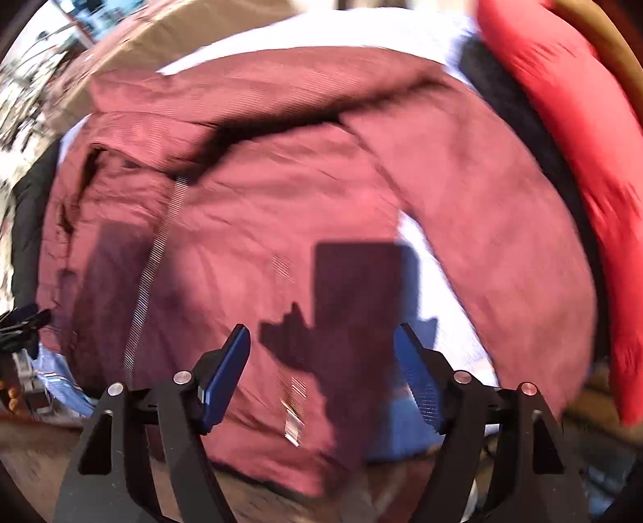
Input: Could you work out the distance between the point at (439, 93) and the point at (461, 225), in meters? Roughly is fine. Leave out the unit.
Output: 0.16
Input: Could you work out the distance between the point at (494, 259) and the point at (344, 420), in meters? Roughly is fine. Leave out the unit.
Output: 0.19
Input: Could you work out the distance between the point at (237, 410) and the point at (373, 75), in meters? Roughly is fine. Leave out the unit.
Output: 0.35
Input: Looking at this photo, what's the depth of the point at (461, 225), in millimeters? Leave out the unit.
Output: 182
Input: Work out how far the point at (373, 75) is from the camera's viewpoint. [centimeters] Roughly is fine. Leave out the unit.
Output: 20
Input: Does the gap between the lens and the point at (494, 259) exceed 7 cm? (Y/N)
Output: Y
